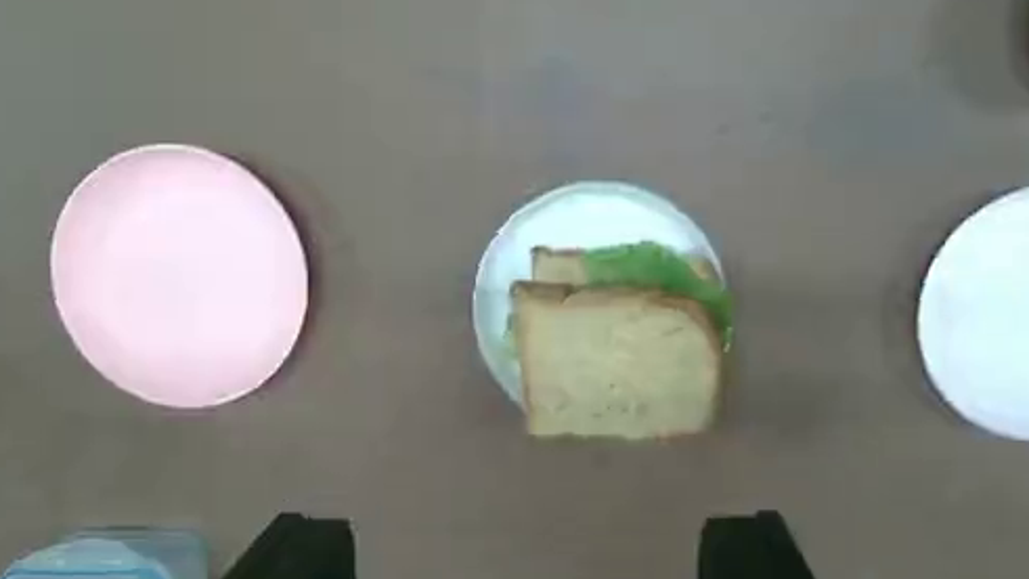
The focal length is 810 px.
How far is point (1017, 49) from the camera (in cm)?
56.6
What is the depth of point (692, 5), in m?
0.577
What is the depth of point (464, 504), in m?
0.642
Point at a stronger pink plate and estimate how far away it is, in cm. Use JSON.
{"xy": [179, 261], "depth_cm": 62.4}
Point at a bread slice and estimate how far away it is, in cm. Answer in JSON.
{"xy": [621, 361], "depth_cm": 54.1}
